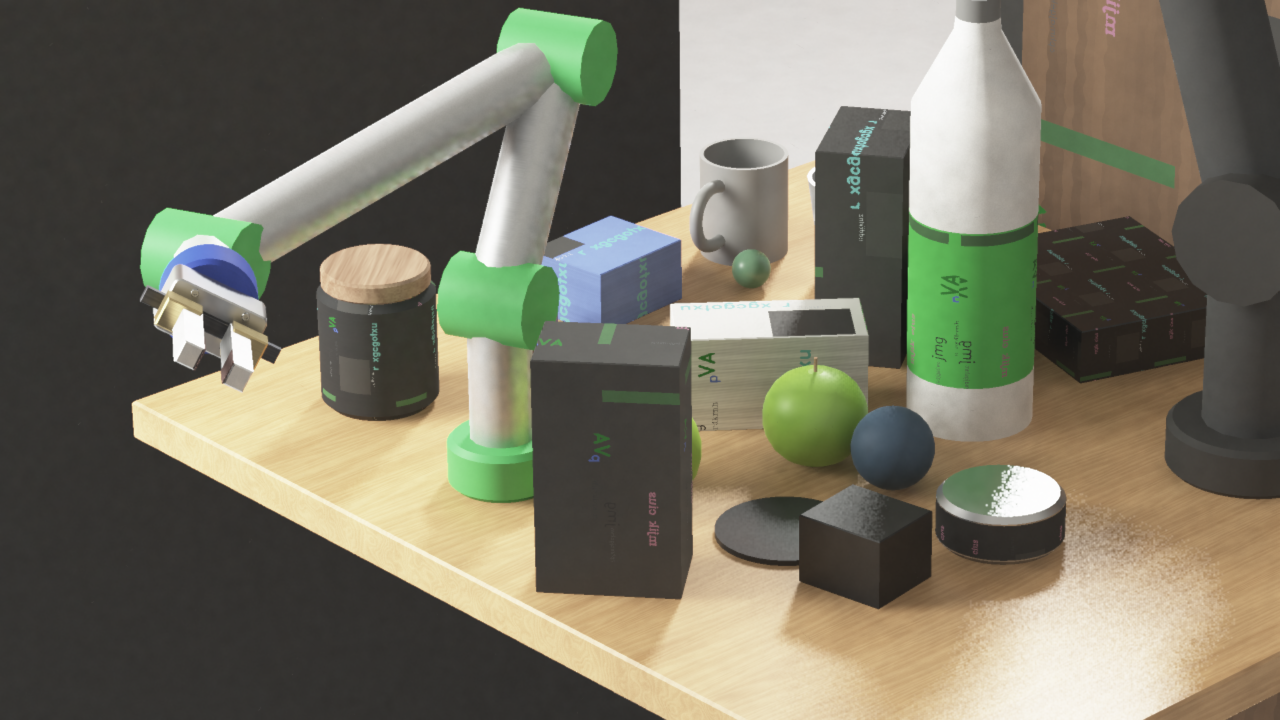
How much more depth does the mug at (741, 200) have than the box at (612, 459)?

1.7 ft.

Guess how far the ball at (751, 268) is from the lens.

10.2 ft.

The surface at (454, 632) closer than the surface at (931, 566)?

No.

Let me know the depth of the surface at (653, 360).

8.6 ft.

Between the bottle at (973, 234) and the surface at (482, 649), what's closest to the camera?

The bottle at (973, 234).

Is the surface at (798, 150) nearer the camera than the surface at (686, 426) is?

No.

